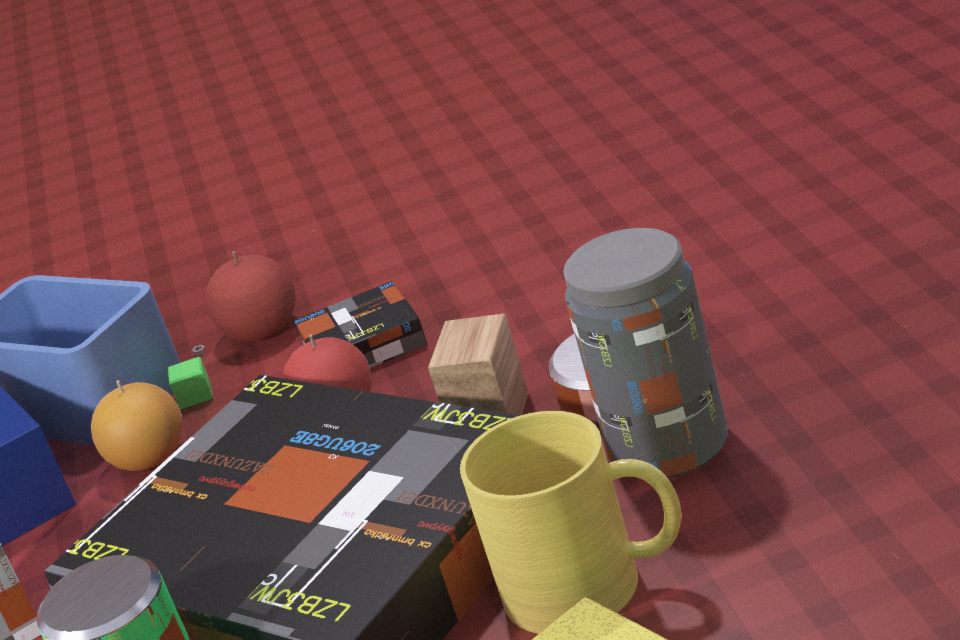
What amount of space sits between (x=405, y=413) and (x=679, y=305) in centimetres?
21.2

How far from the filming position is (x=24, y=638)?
3.843 ft

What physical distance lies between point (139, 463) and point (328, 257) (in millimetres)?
321

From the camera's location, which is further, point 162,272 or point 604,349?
point 162,272

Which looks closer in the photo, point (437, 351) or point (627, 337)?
point (627, 337)

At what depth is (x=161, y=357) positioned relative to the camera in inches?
55.08

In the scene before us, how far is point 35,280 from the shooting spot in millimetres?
1456

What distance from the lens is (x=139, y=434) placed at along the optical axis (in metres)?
1.286

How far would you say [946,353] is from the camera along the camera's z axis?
1.186 metres

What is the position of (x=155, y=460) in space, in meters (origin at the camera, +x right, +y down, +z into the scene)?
(-0.240, 0.104, 1.303)

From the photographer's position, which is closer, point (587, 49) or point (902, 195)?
point (902, 195)

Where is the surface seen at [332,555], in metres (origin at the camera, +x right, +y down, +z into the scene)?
(-0.089, 0.143, 1.071)

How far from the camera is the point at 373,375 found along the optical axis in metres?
1.356

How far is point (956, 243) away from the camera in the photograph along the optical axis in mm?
1302

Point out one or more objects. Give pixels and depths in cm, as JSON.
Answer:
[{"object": "box", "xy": [309, 518], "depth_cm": 111.1}, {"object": "cube", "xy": [190, 383], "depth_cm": 137.7}]

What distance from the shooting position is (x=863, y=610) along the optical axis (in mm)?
994

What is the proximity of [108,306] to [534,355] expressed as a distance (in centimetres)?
36.0

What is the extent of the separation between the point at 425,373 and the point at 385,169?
0.390 meters
